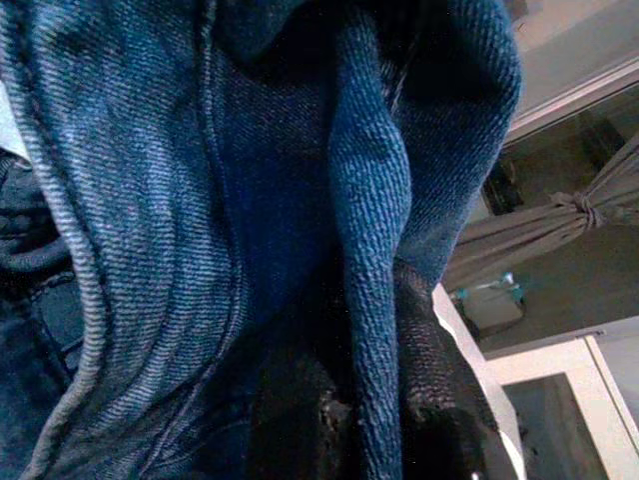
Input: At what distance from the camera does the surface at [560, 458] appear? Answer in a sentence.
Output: The surface at [560, 458] sits about 85.0 centimeters away.
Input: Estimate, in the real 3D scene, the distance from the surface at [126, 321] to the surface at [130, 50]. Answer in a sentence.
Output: I'd say 4.4 centimeters.
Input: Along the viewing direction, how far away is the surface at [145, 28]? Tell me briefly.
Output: Depth: 6.4 centimeters.
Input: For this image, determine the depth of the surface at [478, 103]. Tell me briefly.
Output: Looks like 7.1 centimeters.
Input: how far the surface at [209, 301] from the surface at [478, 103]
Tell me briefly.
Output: Estimated: 6.7 centimeters.
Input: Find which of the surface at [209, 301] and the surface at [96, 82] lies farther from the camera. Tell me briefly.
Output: The surface at [209, 301], I'd say.
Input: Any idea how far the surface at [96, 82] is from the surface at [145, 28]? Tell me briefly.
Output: approx 1.2 centimeters
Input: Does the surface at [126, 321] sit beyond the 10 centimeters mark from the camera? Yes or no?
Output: No.
